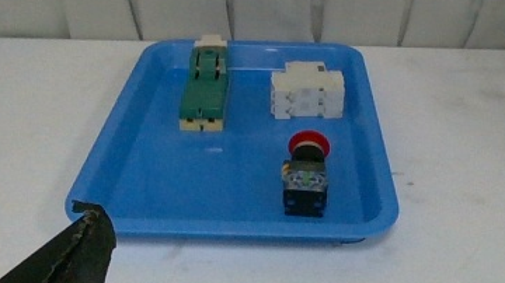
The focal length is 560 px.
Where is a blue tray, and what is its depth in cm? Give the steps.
Position in the image: (155, 177)
Edge pixels: (100, 135), (384, 143)
Apparent size = sqrt((384 - 100)**2 + (143 - 135)**2) = 284 px
True size ~ 26.0 cm
Distance = focal length * true size / apparent size = 560 * 26.0 / 284 = 51.3 cm
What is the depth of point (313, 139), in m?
0.511
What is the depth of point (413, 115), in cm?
61.4
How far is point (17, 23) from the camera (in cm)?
73.7
